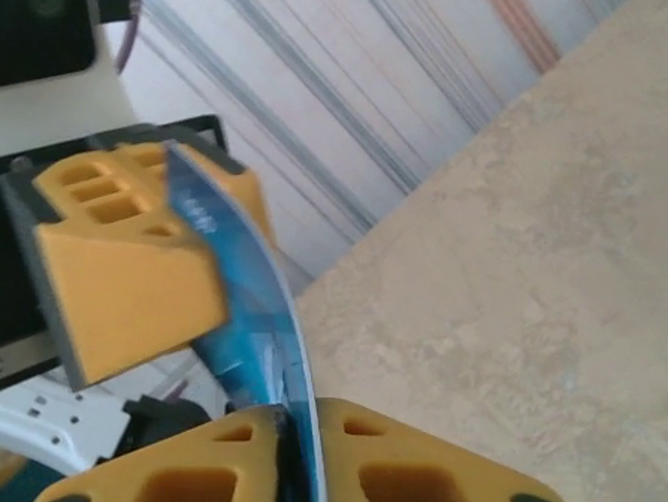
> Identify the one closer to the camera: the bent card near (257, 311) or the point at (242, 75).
bent card near (257, 311)
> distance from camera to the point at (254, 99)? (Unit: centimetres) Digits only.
67.0
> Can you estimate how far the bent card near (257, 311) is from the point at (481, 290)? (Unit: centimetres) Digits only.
43.9
